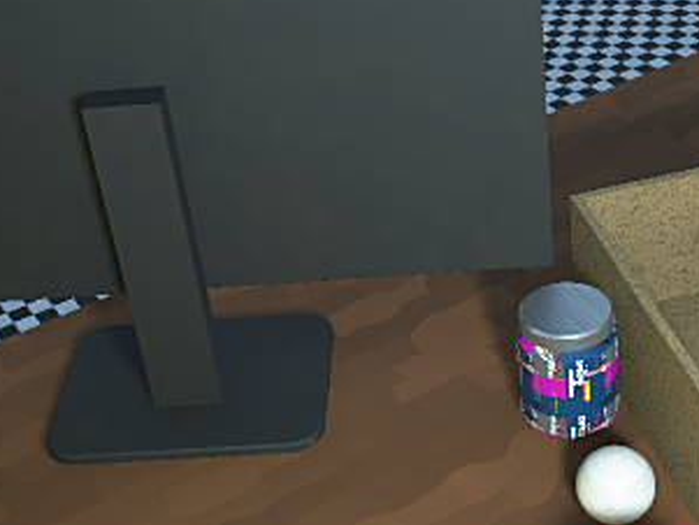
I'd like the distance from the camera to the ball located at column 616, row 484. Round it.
Roughly 102 centimetres.
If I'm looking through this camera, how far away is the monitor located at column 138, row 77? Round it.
Roughly 107 centimetres.
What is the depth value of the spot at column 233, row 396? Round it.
Roughly 121 centimetres.
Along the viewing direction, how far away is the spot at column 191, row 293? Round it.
Roughly 114 centimetres.
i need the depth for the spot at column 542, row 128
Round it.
Roughly 107 centimetres.
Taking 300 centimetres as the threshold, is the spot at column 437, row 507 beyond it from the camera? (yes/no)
No.
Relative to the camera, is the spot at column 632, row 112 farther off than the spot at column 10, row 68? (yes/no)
Yes.
